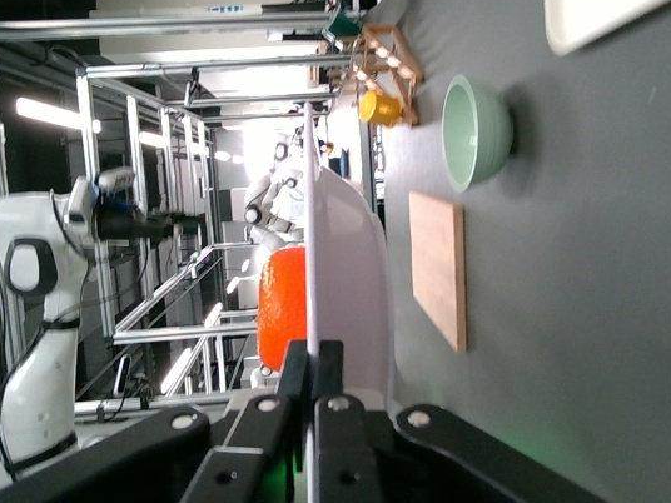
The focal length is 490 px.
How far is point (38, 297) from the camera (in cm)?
80.1
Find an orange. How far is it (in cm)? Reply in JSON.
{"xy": [282, 280], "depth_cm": 23.7}
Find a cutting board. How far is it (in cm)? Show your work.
Position in the image: (436, 220)
Endpoints: (435, 198), (441, 332)
Apparent span = sqrt((441 - 435)^2 + (332 - 198)^2) = 134 px
Actual span ≈ 24.7 cm
Distance from the camera = focal length * actual span / apparent span = 490 * 24.7 / 134 = 90.3 cm
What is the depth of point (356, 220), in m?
0.187
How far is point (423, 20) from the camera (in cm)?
92.4
